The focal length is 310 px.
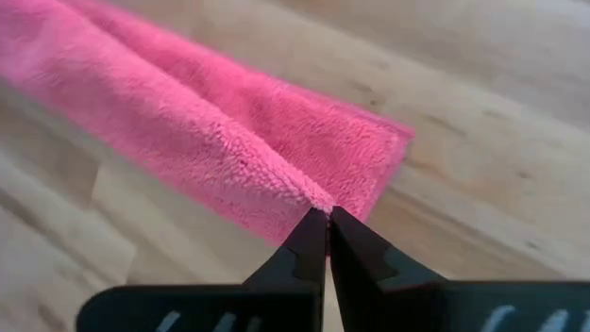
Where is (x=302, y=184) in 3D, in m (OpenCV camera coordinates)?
(0.004, 0.009, 0.143)

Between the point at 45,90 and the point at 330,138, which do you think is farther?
the point at 45,90

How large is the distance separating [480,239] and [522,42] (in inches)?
3.53

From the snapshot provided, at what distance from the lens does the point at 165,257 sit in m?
0.208

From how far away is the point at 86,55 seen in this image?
18.0 cm

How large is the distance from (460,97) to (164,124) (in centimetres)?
15.1

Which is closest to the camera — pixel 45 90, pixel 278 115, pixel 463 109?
pixel 463 109

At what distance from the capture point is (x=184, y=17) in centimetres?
18.1

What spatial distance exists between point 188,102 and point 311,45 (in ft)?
0.238

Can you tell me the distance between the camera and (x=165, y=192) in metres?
0.202

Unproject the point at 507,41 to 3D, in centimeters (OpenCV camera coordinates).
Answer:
(9.3, -5.4, 13.1)

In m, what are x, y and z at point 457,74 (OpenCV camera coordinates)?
(0.075, -0.042, 0.139)

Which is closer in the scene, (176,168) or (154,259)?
(176,168)

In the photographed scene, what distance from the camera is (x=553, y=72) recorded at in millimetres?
127

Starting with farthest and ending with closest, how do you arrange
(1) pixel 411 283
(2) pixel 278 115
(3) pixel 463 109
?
1. (2) pixel 278 115
2. (3) pixel 463 109
3. (1) pixel 411 283

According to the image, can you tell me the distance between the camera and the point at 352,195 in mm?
155

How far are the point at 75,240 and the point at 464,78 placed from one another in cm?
28.2

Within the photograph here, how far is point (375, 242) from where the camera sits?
75 millimetres

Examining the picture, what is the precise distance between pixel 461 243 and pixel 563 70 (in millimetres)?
87

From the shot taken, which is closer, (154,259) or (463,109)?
(463,109)

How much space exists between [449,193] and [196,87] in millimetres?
147

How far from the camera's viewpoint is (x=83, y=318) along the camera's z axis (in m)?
0.036

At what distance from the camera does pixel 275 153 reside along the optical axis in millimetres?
154
